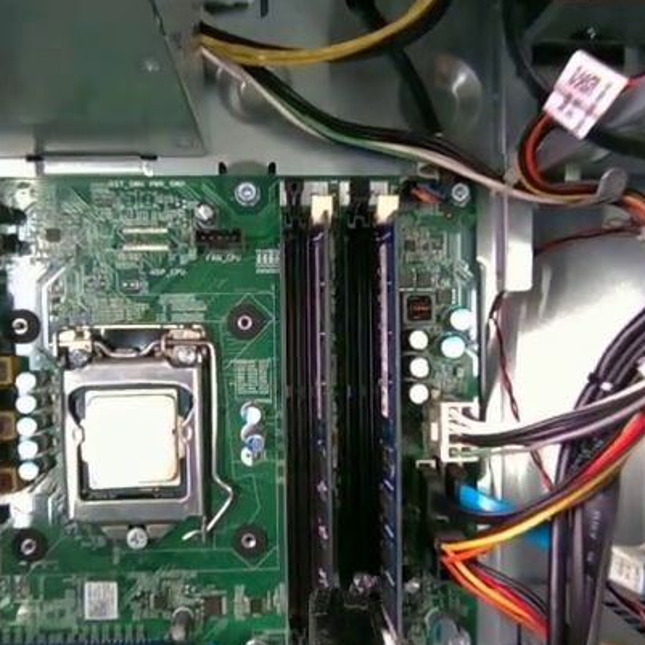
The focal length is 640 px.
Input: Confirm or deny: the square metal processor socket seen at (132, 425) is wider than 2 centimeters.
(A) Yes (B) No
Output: A
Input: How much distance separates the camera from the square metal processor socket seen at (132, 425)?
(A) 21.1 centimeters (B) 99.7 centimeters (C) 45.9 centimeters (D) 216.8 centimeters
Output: A
